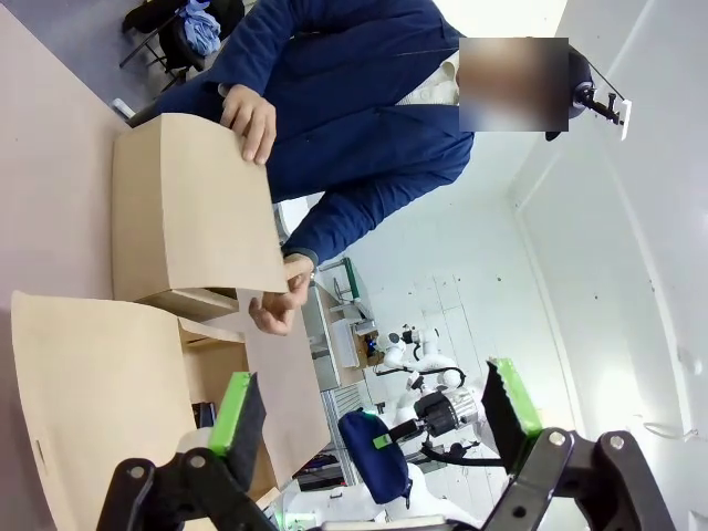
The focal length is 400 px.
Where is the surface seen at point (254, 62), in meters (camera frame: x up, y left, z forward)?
(0.338, 0.160, 0.577)

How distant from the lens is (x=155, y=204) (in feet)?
1.373

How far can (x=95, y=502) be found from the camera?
0.202 metres

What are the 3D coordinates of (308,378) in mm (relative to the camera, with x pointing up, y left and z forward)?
(-308, 131, 1118)

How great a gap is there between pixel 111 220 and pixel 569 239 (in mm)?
3048

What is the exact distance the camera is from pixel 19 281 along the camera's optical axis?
10.53 inches

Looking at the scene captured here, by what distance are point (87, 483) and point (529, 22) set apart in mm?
2959

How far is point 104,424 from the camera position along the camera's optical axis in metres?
0.246

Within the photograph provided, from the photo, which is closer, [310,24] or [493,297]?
[310,24]

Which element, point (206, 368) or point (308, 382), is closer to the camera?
point (206, 368)

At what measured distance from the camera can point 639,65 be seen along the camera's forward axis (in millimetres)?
1521

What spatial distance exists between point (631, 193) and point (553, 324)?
155.5 cm

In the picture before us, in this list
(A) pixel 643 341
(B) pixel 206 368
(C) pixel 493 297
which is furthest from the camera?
(C) pixel 493 297

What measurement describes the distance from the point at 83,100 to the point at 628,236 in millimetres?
2596

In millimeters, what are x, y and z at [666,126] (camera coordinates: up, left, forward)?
(729, -1575, 1486)

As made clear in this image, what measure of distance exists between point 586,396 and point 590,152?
189.2 centimetres

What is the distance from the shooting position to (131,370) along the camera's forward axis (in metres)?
0.296

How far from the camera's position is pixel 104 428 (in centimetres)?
24.4

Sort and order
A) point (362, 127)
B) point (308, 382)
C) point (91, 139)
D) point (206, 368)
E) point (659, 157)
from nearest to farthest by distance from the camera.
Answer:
1. point (91, 139)
2. point (206, 368)
3. point (362, 127)
4. point (308, 382)
5. point (659, 157)

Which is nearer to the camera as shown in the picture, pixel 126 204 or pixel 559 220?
pixel 126 204

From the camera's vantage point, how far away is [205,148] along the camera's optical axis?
19.80 inches

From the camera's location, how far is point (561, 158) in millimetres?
2622

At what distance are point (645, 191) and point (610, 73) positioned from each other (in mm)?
720
